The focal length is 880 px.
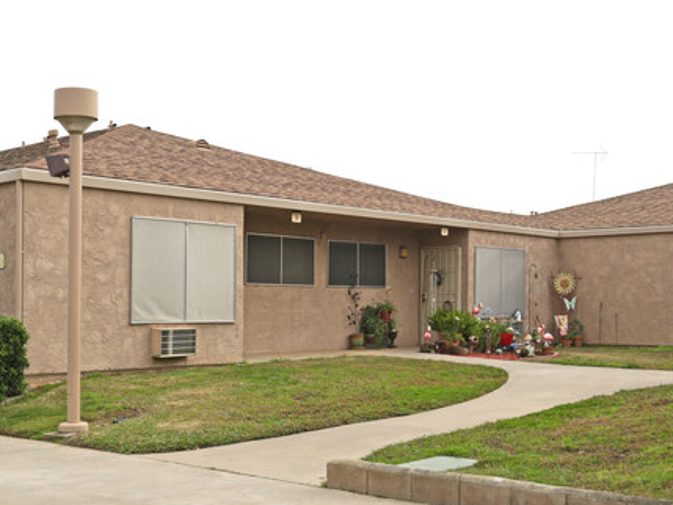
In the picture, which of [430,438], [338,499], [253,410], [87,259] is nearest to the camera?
[338,499]

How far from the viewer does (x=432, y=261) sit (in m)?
20.7

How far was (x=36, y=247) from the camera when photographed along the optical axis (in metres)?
12.5

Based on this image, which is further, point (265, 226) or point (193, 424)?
point (265, 226)

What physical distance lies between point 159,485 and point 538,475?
2.78 meters

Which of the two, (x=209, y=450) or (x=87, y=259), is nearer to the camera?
(x=209, y=450)

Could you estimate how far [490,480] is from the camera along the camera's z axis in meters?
5.83

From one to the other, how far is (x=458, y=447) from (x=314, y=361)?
7756mm

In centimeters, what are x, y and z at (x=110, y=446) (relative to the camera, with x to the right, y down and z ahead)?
(-213, 183, 829)

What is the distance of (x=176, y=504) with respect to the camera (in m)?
5.96

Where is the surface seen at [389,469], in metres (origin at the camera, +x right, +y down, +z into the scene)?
(0.38, 1.55, 6.30)

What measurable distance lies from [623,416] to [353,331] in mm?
10551

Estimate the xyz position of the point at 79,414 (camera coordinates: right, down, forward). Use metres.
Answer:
(-2.67, 1.68, 9.13)

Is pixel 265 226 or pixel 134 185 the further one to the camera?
pixel 265 226

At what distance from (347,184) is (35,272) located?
9785 mm

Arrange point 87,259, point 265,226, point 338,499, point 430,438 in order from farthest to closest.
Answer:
point 265,226
point 87,259
point 430,438
point 338,499

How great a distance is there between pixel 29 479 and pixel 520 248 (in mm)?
16191

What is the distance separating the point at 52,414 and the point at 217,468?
3.47 m

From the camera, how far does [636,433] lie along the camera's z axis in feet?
25.5

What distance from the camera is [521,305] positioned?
70.3 ft

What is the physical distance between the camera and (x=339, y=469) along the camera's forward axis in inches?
257

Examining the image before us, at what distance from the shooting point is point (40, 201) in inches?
496

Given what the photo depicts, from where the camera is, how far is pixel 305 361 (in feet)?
49.1
